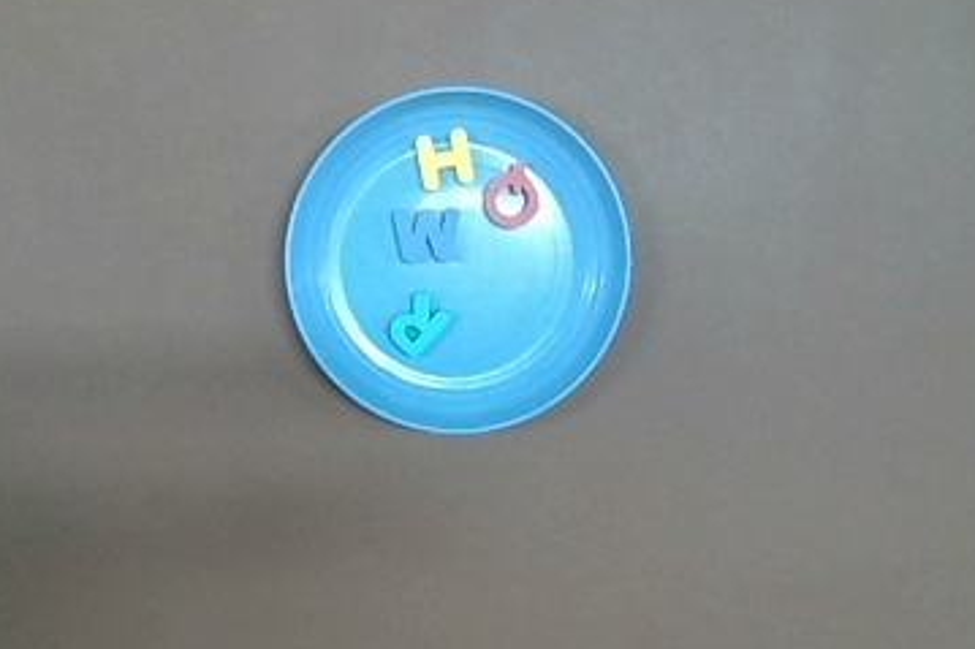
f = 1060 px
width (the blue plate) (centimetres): 19.6
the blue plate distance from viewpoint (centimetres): 61.7
